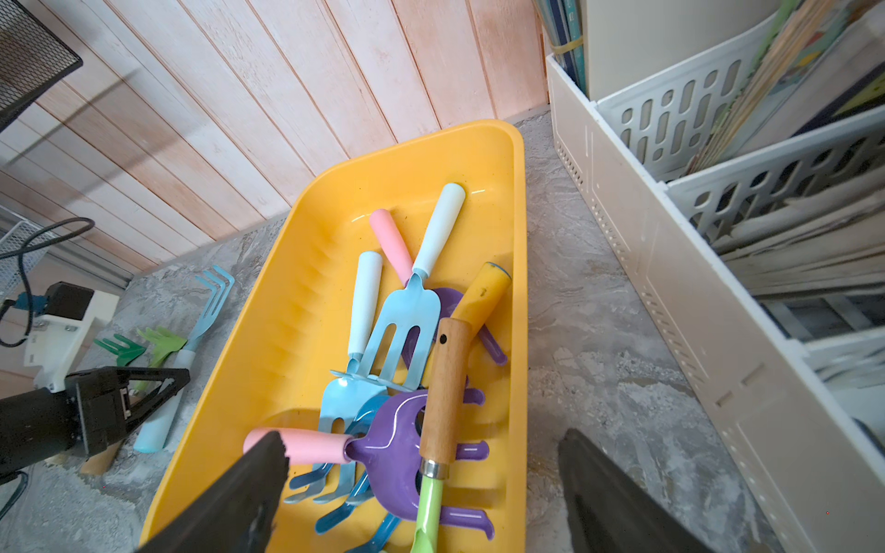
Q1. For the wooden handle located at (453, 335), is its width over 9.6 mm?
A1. yes

